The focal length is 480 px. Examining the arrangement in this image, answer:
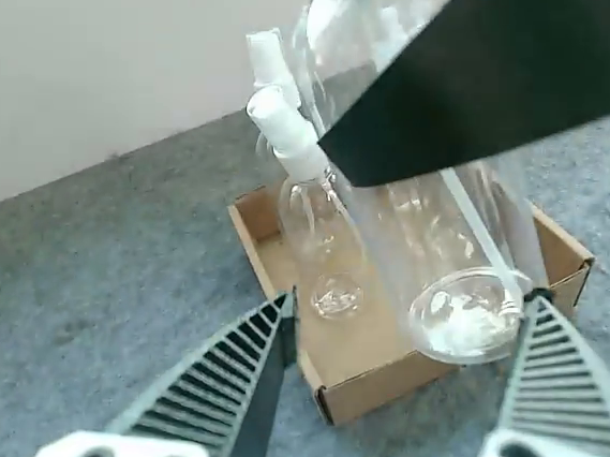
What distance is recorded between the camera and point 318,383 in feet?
0.732

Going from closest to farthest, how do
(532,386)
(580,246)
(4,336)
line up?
1. (532,386)
2. (580,246)
3. (4,336)

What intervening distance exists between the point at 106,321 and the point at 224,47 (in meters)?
0.268

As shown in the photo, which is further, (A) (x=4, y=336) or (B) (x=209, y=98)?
(B) (x=209, y=98)

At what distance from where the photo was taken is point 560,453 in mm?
70

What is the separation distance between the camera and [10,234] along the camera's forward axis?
1.323 feet

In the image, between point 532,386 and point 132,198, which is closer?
point 532,386

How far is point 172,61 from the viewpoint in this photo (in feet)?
1.453

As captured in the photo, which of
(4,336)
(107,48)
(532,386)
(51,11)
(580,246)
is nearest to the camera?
(532,386)

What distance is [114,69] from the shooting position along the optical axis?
43.1 cm

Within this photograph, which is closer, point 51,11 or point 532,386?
point 532,386

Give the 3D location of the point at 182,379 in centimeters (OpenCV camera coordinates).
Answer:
(-2.5, 3.0, 9.8)

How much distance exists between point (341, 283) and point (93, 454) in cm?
22.8

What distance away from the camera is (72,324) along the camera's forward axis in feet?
1.056

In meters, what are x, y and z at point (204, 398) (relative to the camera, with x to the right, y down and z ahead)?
(-0.019, 0.033, 0.094)

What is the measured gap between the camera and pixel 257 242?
0.346 metres

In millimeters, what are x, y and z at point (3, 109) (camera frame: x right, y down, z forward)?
(-260, -102, 422)

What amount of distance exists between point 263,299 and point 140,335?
3.12 inches

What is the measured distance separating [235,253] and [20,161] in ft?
0.847

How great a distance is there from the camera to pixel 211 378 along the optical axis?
0.327 ft

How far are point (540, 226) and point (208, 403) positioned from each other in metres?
0.241

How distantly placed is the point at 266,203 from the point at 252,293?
66 mm

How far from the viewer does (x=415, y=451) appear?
0.226 meters
